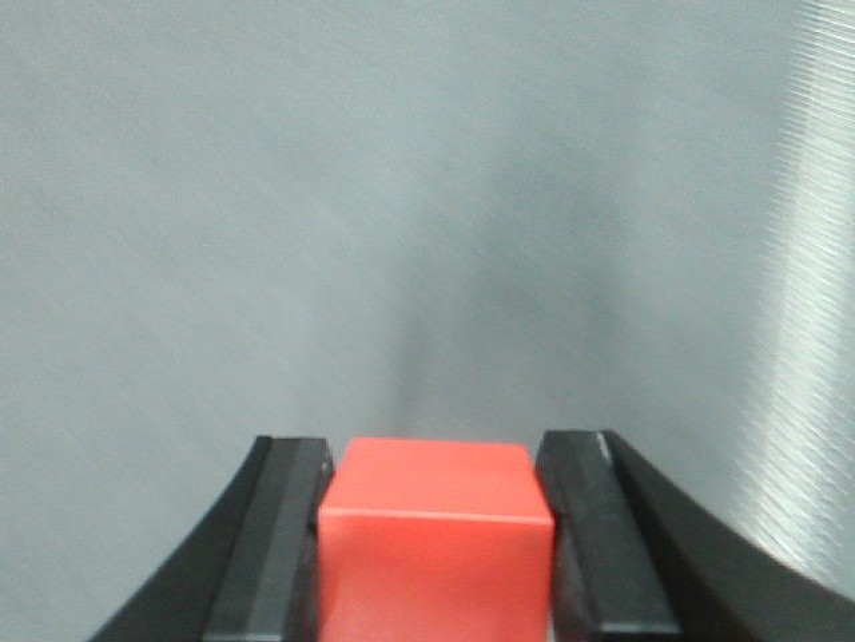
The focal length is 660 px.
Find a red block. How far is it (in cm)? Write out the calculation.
Pixel: (434, 528)
Opposite edges: (319, 539), (552, 539)
Size in the image = 552 - 319 = 233 px
True size ~ 3.3 cm
Depth = focal length * true size / size in the image = 660 * 3.3 / 233 = 9.3 cm
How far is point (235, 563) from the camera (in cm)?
8.1
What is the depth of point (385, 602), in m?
0.097
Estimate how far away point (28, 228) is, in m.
0.268
